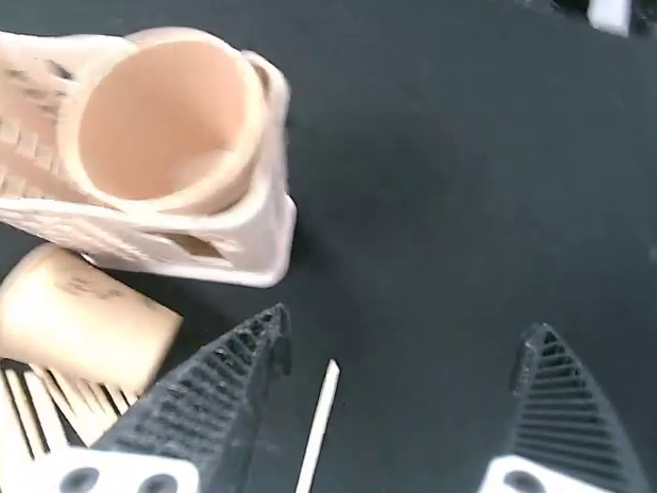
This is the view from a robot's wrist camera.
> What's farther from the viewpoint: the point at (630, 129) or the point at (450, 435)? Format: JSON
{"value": "point at (630, 129)"}
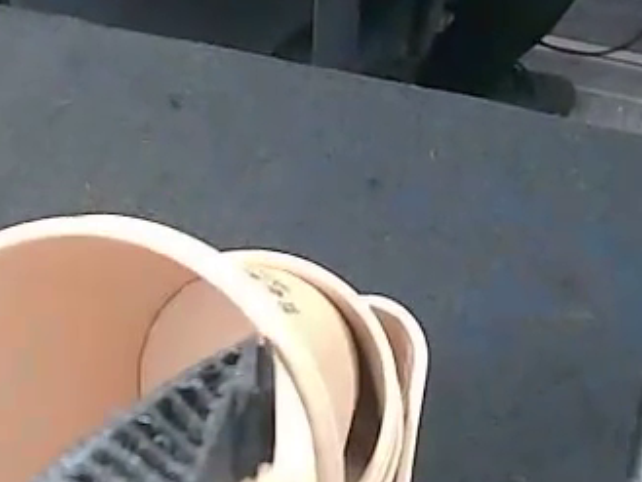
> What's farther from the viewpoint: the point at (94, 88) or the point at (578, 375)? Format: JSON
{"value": "point at (94, 88)"}
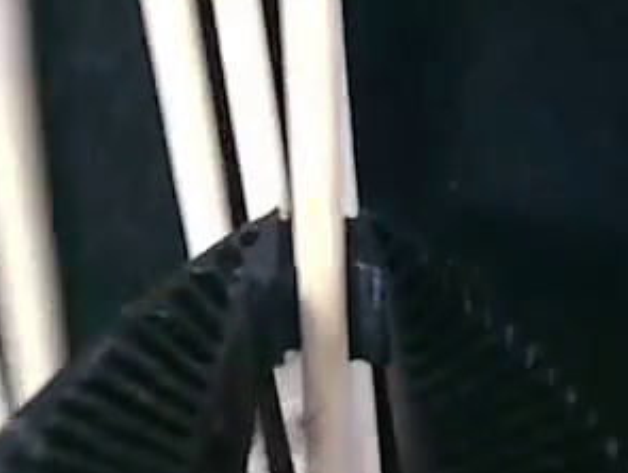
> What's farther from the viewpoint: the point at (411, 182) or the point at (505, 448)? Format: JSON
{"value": "point at (411, 182)"}
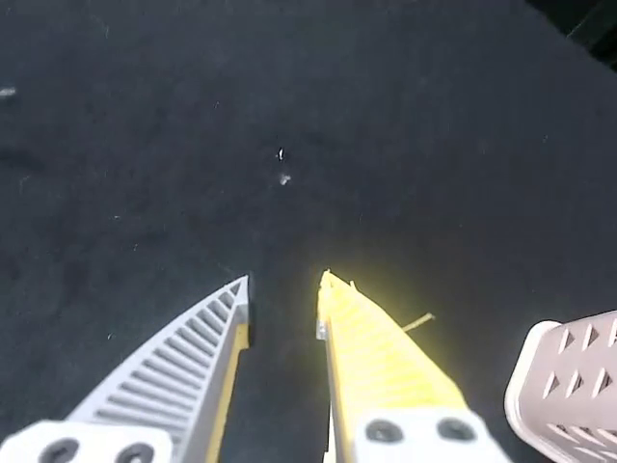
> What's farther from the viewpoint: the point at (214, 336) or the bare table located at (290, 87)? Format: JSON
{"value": "bare table located at (290, 87)"}
